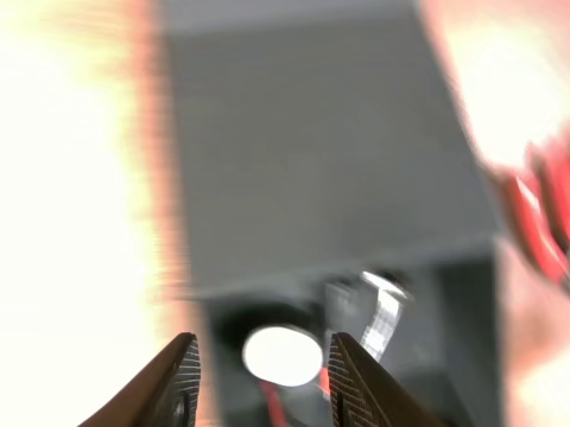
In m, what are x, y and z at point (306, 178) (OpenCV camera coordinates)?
(0.013, -0.021, 0.229)

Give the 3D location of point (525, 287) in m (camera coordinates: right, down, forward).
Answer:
(0.206, 0.064, 0.337)

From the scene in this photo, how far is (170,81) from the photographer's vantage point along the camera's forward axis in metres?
0.244

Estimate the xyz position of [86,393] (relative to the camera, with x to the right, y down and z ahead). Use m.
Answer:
(-0.154, 0.139, 0.289)

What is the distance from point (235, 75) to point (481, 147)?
19.9 centimetres

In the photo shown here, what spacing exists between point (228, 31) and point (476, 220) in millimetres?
199

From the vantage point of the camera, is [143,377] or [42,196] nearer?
[143,377]

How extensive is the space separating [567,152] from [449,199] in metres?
0.166

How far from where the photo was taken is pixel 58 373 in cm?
28.3

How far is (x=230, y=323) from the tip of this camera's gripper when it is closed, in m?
0.212

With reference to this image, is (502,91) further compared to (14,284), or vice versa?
(502,91)

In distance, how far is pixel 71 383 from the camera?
0.286m

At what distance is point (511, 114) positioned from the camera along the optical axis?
0.307 meters

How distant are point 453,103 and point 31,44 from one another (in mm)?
276

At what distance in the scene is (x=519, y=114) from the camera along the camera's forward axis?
0.308 m

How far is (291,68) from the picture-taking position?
0.823 feet

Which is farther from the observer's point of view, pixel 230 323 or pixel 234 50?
pixel 230 323

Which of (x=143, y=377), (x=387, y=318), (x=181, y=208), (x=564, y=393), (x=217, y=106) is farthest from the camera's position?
(x=564, y=393)

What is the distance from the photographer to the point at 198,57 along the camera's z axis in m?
0.250

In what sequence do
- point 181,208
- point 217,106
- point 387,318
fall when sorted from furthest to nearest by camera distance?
1. point 387,318
2. point 217,106
3. point 181,208

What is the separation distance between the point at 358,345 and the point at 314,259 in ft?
0.432

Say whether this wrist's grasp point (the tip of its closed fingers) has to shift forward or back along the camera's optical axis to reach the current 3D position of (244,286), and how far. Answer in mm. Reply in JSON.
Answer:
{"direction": "forward", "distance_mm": 115}

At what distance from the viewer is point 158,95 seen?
26.1 cm

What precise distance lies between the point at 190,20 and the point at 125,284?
0.192 m

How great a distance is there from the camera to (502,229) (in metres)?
0.229

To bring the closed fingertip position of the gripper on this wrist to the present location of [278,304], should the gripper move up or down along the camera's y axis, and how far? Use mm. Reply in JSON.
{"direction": "down", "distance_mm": 37}

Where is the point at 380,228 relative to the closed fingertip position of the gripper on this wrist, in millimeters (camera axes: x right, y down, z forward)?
(60, -25, 129)
